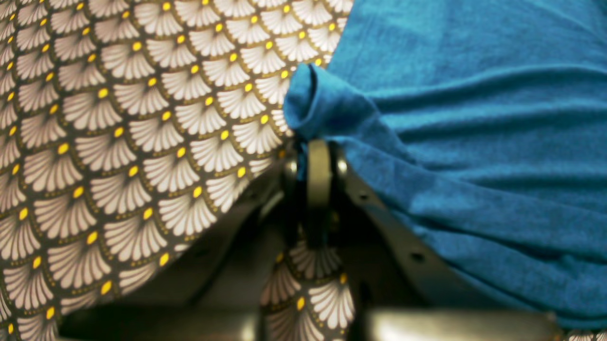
<question>Pixel column 520, row 22 and pixel column 584, row 163: which of them is farther from the lens?</question>
<answer>pixel column 520, row 22</answer>
<question>Could you check which is nearer to the camera, pixel column 547, row 281 or pixel column 515, row 78?</question>
<answer>pixel column 547, row 281</answer>
<question>distance from camera to pixel column 105, row 75 in cm? Number only.</question>
<answer>16.9</answer>
<question>Find the real distance, not the image one, between pixel column 139, row 80 and pixel column 547, row 281. (Unit: cm) Number only.</question>
<answer>28.4</answer>
<question>I'd like the distance from the camera to pixel column 139, row 80. (Unit: cm) Number only.</question>
<answer>17.2</answer>
<question>How far into the scene is pixel column 277, row 150, counting from the camera in cm? Number only.</question>
<answer>17.0</answer>
